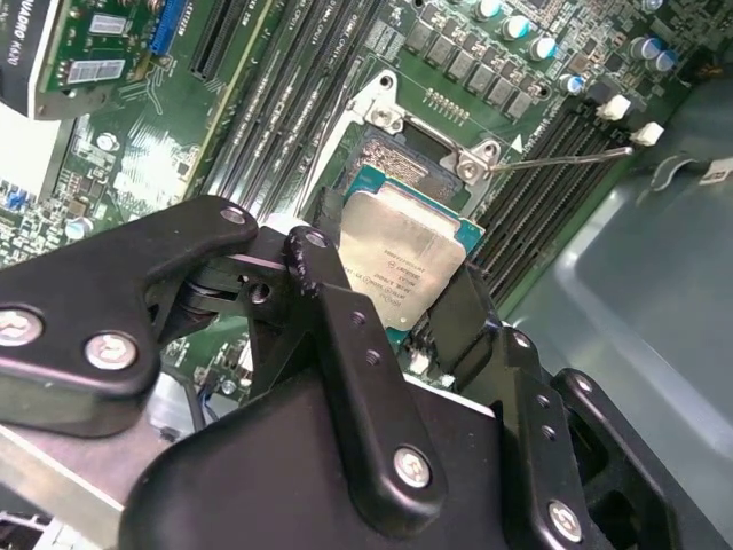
The picture puts the spot at column 186, row 376 at a depth of 0.24 metres.
In this image, the depth of the cpu at column 401, row 254 is roughly 0.14 metres.
The distance from the camera to the spot at column 564, row 350 minus the distance to the spot at column 598, row 439 comes out to 0.10 metres.
How much farther the spot at column 228, row 369 is than the spot at column 676, row 207 from the camera: 0.07 metres.
distance from the spot at column 564, row 350 to the cpu at column 401, row 254 is roughly 0.11 metres
Of the spot at column 192, row 400 and the spot at column 726, row 346, the one in front from the camera's view is the spot at column 726, row 346.
